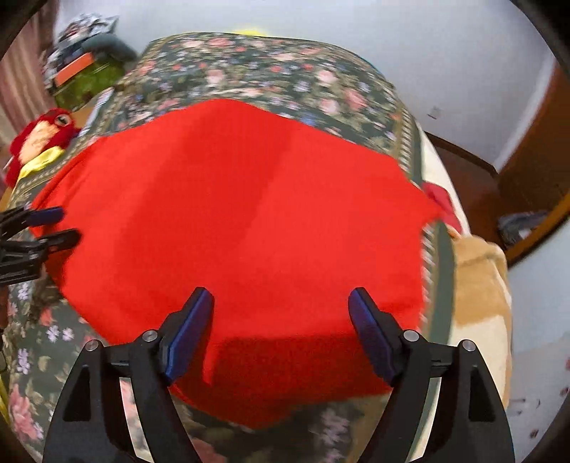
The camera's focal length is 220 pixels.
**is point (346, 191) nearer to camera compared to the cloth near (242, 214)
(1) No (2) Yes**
1

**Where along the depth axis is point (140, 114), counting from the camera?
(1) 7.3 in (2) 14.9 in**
2

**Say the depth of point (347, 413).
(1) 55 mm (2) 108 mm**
2

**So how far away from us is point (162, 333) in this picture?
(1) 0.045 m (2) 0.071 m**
2

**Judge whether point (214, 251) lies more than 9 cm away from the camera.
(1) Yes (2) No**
1

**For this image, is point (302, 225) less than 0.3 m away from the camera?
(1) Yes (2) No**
1

